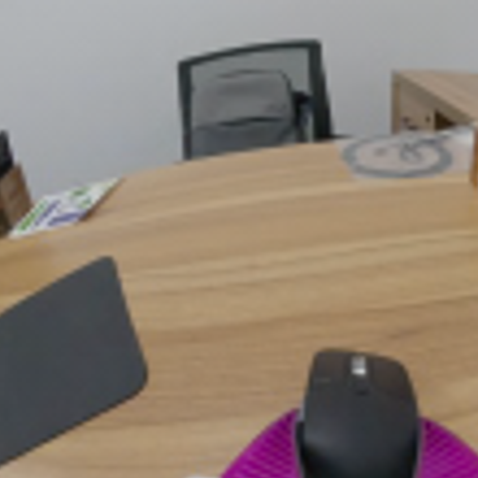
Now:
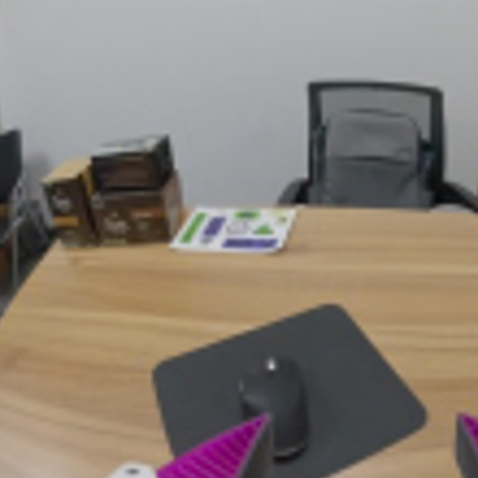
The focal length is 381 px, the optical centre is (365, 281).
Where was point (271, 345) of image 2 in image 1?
[35, 309]
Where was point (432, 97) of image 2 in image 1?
[310, 49]
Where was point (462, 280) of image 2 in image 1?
[271, 206]
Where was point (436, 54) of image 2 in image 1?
[331, 16]
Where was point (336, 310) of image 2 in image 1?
[107, 263]
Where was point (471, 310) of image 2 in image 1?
[267, 238]
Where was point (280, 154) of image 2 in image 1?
hidden
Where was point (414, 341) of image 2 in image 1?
[172, 284]
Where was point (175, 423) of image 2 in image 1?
out of view
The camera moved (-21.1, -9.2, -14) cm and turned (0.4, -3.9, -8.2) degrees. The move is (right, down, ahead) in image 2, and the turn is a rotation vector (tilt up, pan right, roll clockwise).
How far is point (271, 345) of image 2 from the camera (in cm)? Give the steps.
Match in image 1: (35, 309)
Lens distortion: too large to triangulate
Depth by eye ~ 43.8 cm
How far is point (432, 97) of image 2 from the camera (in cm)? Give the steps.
Match in image 1: (310, 49)
Lens distortion: too large to triangulate
Depth by eye ~ 109.5 cm
